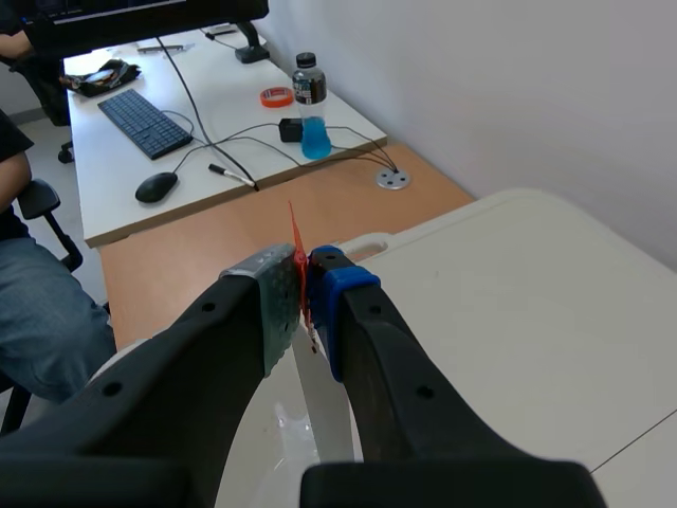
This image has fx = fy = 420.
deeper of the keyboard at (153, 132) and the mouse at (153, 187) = the keyboard
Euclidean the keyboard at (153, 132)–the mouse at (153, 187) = 25.9 centimeters
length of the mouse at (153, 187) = 9.0 centimeters
